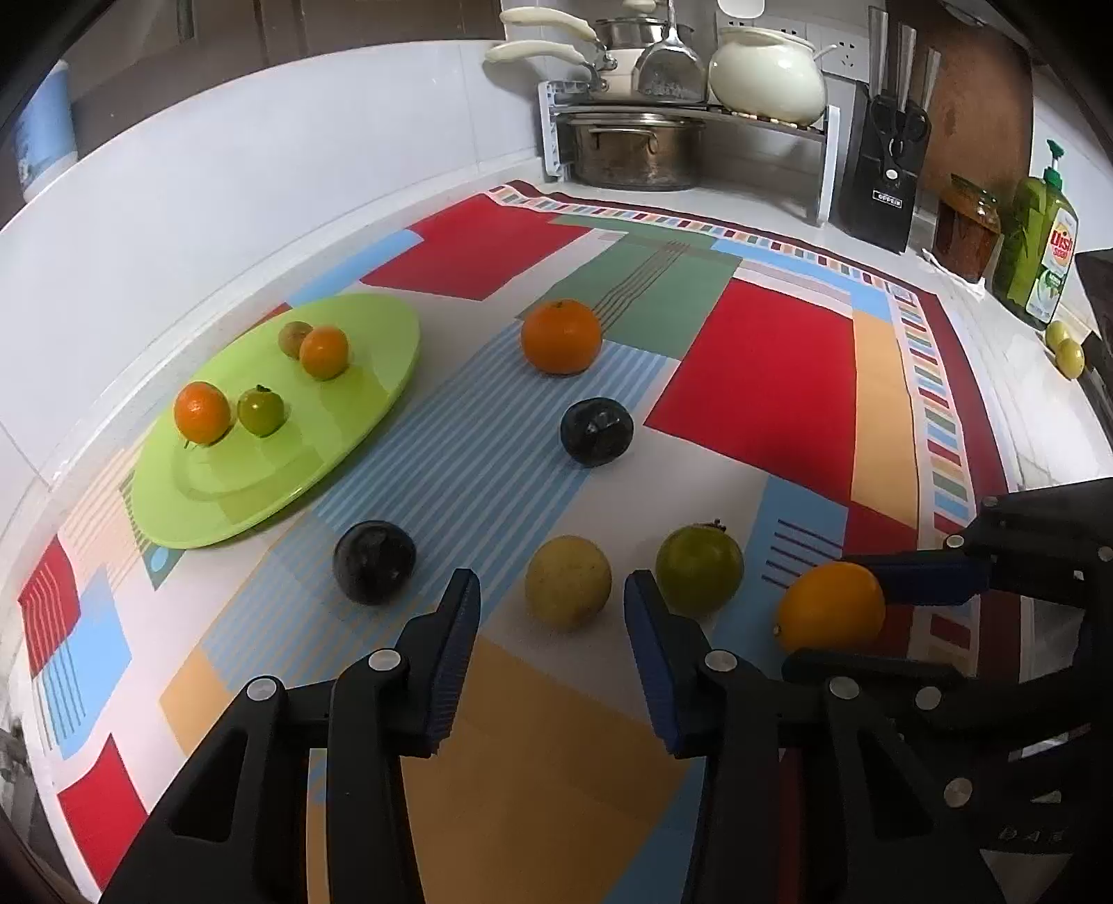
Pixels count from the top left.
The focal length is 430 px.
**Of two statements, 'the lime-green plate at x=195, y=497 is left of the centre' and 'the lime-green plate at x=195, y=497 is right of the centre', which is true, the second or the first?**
The first

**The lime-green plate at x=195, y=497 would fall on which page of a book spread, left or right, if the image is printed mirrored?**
Right

